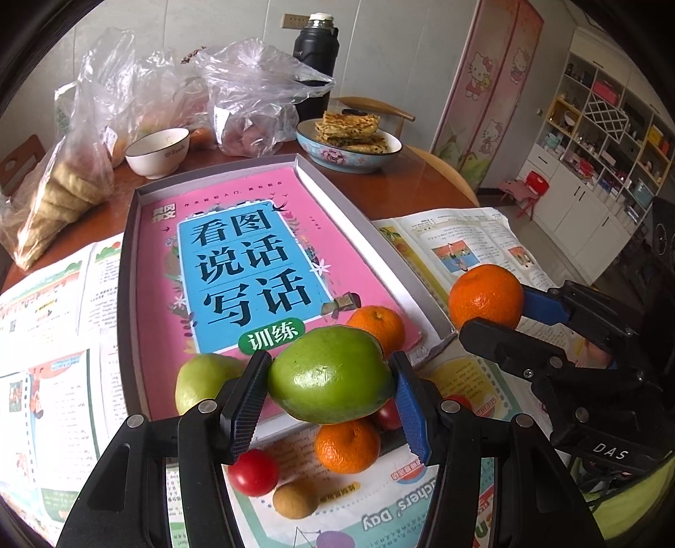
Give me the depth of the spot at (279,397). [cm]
about 9.8 cm
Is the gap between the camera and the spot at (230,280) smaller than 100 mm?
no
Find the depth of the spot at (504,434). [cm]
about 6.1 cm
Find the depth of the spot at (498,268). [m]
about 0.116 m
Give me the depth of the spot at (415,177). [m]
about 0.434 m
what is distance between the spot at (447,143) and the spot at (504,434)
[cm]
about 191.6 cm
